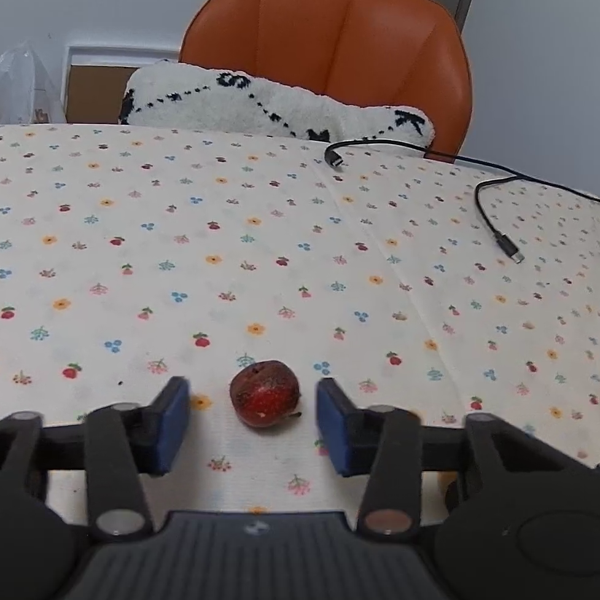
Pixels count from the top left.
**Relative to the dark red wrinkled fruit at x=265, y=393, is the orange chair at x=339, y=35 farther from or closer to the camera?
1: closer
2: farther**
2

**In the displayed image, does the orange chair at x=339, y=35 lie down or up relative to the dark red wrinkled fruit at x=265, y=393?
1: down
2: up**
2

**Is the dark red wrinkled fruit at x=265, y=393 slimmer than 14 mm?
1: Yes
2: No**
2

